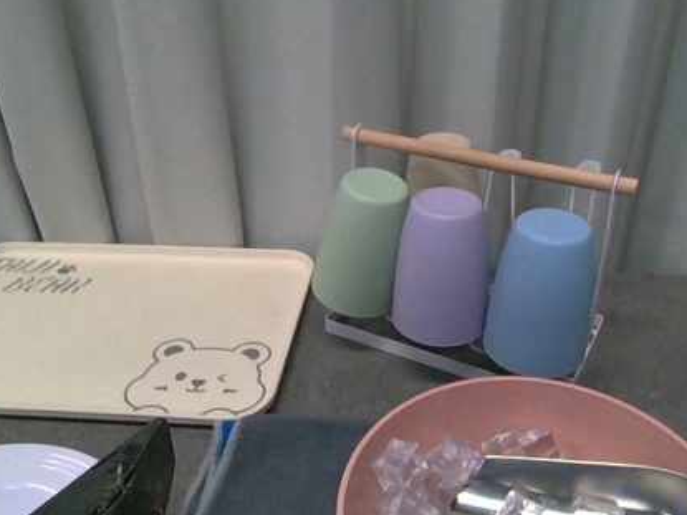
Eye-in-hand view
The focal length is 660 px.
In the comparison between the spot at pixel [553, 416] and the spot at pixel [515, 14], the closer to the camera is the spot at pixel [553, 416].
As the crow flies, the spot at pixel [14, 191] to the spot at pixel [633, 133] is 66.2 centimeters.
Relative to the camera, the spot at pixel [446, 350] sits at a depth of 56.6 centimeters.
The image puts the spot at pixel [14, 191] at a depth of 74.1 centimeters.
